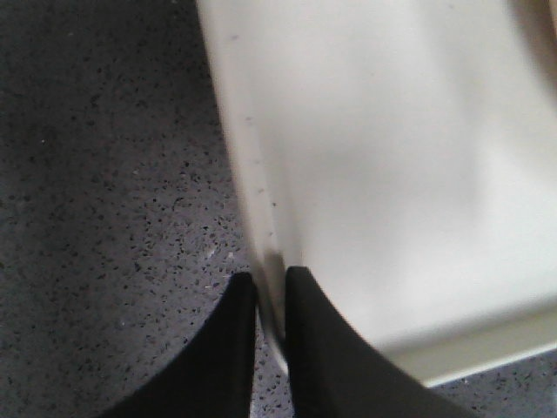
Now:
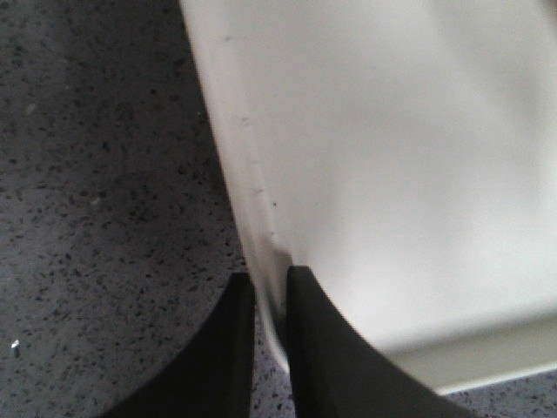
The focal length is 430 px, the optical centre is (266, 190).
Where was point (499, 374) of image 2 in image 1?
hidden
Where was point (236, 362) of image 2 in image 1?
on the gripper
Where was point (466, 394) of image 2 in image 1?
hidden
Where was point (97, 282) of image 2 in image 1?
[17, 274]
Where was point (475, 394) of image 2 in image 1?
hidden
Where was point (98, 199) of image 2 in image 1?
[22, 204]
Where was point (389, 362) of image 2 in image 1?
on the gripper
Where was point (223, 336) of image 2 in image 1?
on the gripper
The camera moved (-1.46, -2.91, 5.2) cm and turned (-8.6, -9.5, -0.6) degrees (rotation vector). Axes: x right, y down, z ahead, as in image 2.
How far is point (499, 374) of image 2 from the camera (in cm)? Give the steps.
Same point in image 1: hidden, so can't triangulate
Estimated depth ≈ 16.1 cm
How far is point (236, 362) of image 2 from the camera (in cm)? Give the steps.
Same point in image 1: it moves with the camera, so can't triangulate
Estimated depth ≈ 7.4 cm
